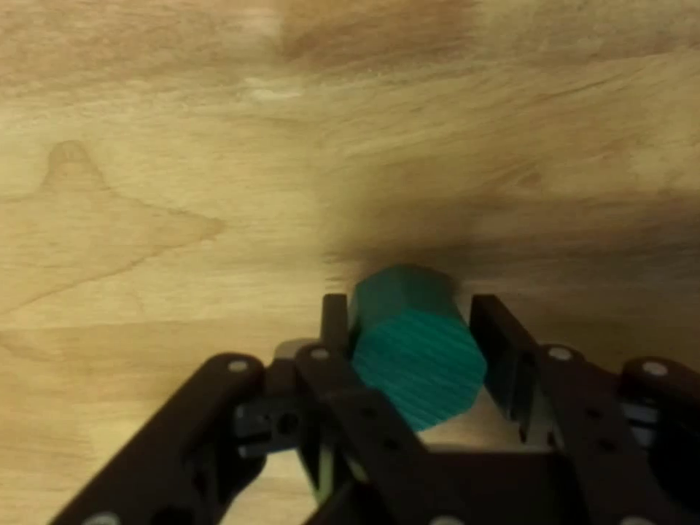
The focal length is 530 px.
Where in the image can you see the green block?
(419, 367)

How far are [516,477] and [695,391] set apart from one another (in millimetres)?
50

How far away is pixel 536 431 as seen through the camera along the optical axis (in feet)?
0.401

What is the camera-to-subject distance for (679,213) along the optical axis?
177 millimetres

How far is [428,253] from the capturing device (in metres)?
0.186

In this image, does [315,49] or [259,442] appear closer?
[259,442]

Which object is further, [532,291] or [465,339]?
[532,291]

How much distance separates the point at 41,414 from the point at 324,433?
176mm

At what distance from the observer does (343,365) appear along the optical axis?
0.121 metres

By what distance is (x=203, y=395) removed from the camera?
0.106 metres

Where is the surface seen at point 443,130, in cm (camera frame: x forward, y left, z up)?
(17.1, -2.9, 4.1)

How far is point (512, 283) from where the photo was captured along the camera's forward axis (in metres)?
0.188

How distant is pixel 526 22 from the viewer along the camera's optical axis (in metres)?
0.159

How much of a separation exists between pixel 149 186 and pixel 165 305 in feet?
0.152

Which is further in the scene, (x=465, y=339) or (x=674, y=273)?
(x=674, y=273)

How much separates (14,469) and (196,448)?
20.0 cm

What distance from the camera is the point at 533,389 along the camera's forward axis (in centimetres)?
13.0

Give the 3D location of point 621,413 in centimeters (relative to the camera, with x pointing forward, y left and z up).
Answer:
(10.1, -4.9, -2.7)
